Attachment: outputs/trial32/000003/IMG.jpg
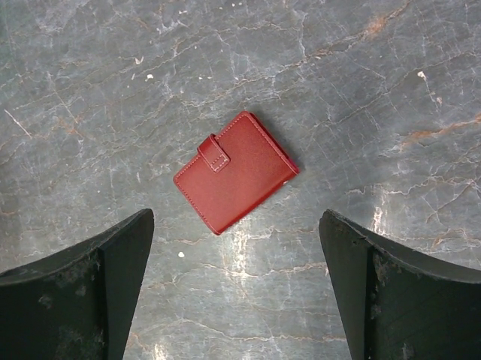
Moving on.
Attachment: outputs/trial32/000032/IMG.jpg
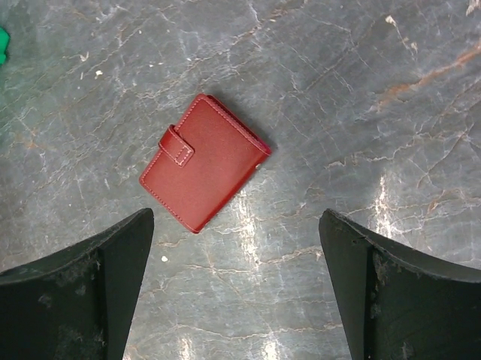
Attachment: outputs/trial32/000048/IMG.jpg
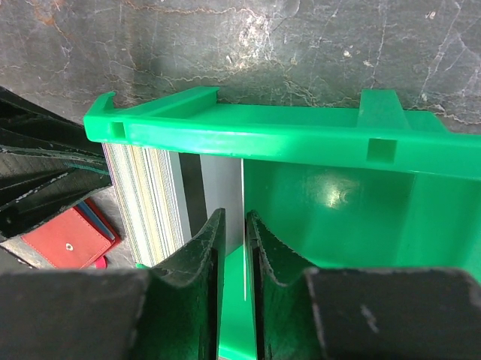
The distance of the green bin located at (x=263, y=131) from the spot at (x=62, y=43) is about 185 mm.
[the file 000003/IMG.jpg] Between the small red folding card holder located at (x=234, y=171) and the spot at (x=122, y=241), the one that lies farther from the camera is the small red folding card holder located at (x=234, y=171).
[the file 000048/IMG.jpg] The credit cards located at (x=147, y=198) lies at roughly 155 mm from the camera.
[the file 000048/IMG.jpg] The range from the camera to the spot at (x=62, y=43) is 199 mm.
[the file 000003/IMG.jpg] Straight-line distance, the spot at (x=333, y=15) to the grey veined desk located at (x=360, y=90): 71 mm.
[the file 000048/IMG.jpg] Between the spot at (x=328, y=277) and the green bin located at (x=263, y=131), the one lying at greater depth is the green bin located at (x=263, y=131).
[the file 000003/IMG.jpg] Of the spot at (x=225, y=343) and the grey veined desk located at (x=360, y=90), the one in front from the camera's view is the grey veined desk located at (x=360, y=90).
